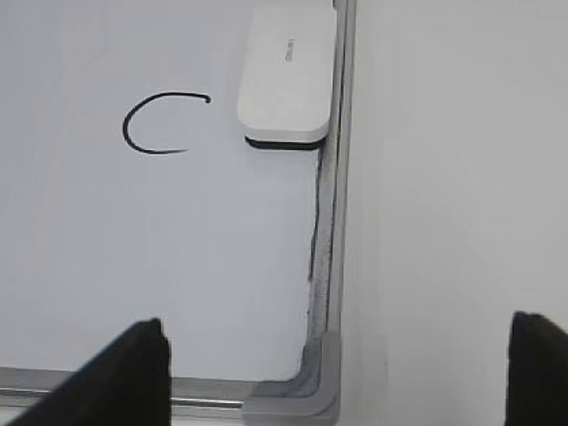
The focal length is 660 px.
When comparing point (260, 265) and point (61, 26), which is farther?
point (61, 26)

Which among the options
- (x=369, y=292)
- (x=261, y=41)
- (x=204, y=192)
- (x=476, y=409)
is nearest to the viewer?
(x=476, y=409)

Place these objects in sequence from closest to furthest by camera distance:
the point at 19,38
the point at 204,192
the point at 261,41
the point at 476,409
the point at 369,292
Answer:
1. the point at 476,409
2. the point at 369,292
3. the point at 204,192
4. the point at 261,41
5. the point at 19,38

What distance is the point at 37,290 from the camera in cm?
38.4

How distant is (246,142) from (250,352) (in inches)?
6.04

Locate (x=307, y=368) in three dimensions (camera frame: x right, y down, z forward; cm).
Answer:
(1.2, 8.0, 34.0)

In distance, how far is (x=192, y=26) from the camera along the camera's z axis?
1.724ft

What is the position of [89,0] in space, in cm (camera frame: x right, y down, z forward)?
(-15.3, -16.9, 55.0)

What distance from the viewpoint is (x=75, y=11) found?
54.2cm

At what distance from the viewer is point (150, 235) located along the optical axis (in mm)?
404

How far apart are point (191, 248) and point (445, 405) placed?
16.9 cm

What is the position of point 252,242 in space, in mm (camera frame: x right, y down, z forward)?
(-19, 18, 396)

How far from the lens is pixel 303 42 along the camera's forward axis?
0.47 metres

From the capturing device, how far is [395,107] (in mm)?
472

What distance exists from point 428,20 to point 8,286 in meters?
0.36

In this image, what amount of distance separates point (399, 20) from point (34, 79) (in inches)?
10.97

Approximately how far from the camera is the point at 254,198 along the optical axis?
1.369 feet

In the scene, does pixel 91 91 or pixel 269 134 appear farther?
pixel 91 91

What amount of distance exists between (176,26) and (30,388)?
0.973 ft

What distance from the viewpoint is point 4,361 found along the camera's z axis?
358mm

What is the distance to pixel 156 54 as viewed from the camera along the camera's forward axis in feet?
1.66

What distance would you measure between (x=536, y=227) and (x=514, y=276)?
41 millimetres

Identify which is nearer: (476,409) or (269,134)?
(476,409)
